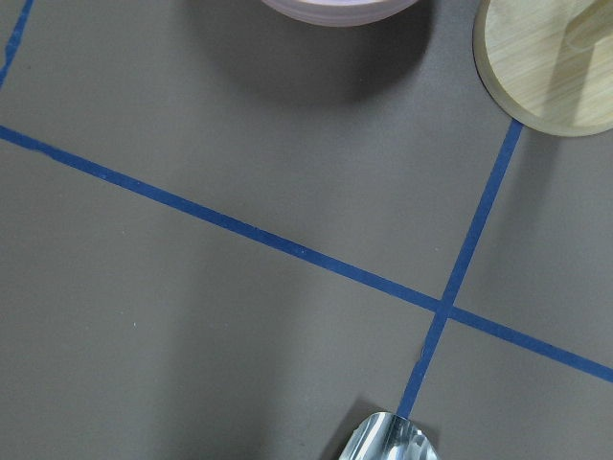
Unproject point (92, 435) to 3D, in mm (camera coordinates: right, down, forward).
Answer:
(-168, 161, 344)

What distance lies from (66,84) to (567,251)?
41.7cm

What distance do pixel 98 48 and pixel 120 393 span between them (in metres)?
0.275

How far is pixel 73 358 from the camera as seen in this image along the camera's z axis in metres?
0.346

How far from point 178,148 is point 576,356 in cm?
34.9

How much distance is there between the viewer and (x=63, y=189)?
13.85 inches

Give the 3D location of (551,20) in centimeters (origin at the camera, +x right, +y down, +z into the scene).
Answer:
(18.6, -15.9, 33.7)

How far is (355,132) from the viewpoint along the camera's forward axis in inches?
13.78

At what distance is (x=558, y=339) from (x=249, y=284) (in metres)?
0.243

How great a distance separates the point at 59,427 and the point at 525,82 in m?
0.448

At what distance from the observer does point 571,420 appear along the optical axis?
338mm

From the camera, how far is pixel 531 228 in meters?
0.344

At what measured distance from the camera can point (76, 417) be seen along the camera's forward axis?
0.344 metres

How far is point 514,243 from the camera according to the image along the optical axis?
344 millimetres

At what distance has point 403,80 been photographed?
35.1 cm

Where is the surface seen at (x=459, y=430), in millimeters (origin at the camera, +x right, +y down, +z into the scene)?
(116, 155, 339)

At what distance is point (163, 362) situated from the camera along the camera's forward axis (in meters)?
0.345

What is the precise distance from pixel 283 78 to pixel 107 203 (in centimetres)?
17.2
